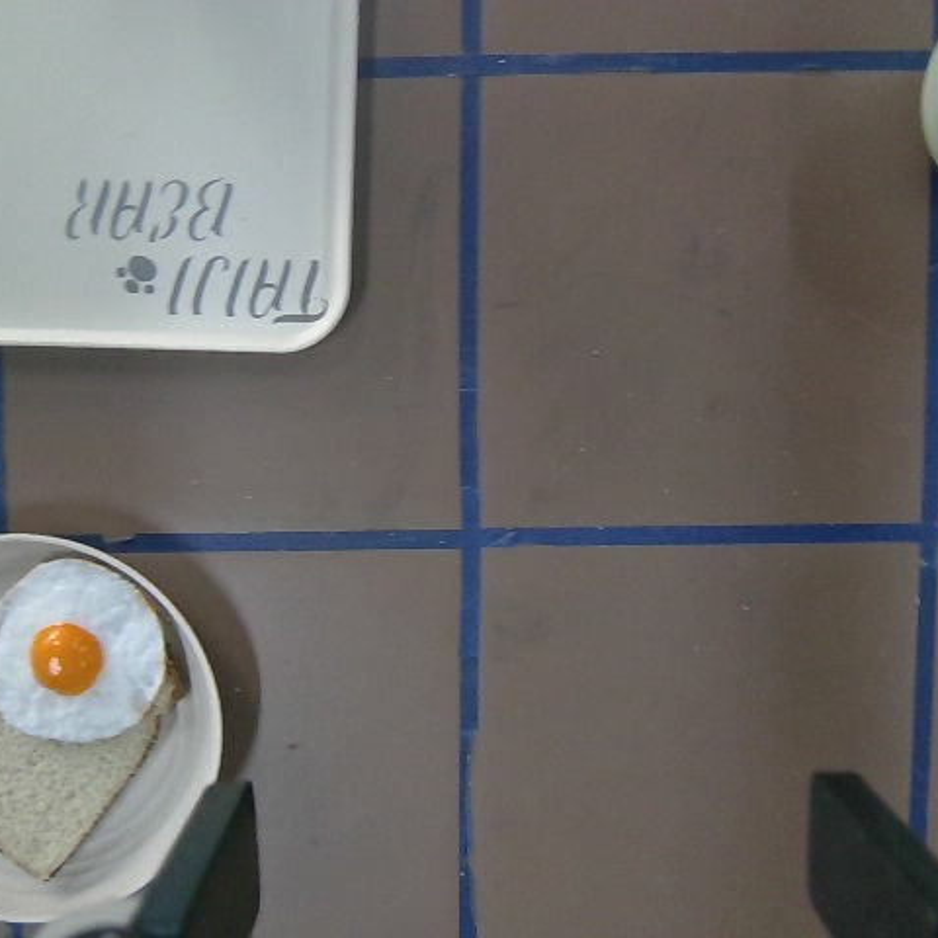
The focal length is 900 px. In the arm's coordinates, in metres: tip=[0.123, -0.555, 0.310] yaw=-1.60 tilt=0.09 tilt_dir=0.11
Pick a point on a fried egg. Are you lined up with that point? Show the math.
Fried egg: at (71, 639)
Where the gripper would land: (492, 576)
Offset right in the picture ~ -0.207 m
Offset up in the picture ~ -0.025 m
Picture right, in the arm's axes = (cos(yaw), sin(yaw)) = (cos(-1.60), sin(-1.60)) = (-0.029, -1.000)
Picture up, in the arm's axes = (-sin(yaw), cos(yaw)) = (1.000, -0.029)
Move = offset right * picture right + offset up * picture up = -0.207 * (-0.029, -1.000) + (-0.025) * (1.000, -0.029) = (-0.019, 0.208) m
Target = tip + move = (0.123, -0.555) + (-0.019, 0.208) = (0.104, -0.347) m
Length of the move = sqrt((-0.019)**2 + 0.208**2) = 0.209 m
Lined up (within 0.02 m)? 0.209 >= 0.02, so no
